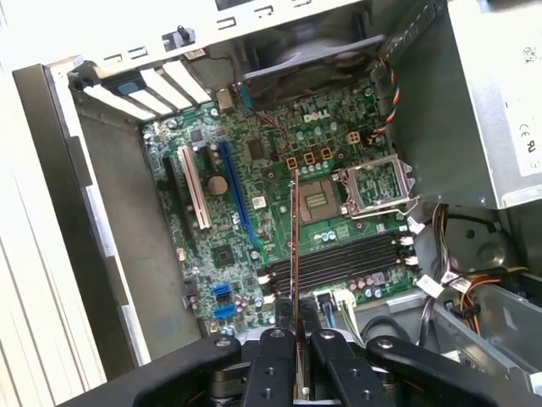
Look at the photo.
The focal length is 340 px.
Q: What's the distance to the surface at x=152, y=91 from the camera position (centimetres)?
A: Roughly 27.4 cm from the viewpoint.
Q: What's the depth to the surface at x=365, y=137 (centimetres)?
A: About 34.2 cm.
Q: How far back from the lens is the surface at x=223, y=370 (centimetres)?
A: Around 10.2 cm.
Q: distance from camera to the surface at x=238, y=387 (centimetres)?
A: 10.4 cm, roughly.
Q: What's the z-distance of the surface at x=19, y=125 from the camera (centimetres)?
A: Roughly 36.8 cm from the viewpoint.
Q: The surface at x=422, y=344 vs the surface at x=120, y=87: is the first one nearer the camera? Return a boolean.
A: False
